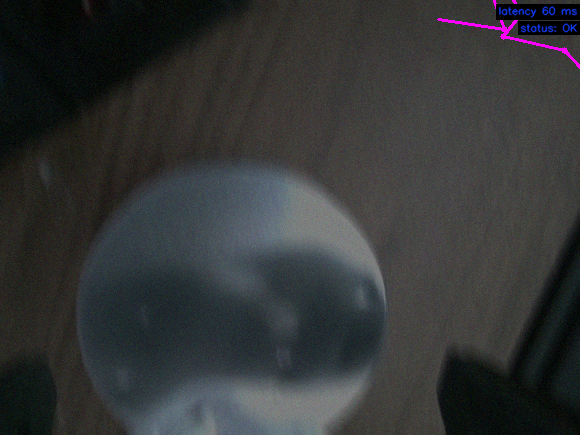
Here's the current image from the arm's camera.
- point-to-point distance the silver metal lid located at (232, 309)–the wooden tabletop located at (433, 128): 0.155 m
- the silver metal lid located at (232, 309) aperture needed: 0.083 m
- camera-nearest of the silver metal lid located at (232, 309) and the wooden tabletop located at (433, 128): the silver metal lid
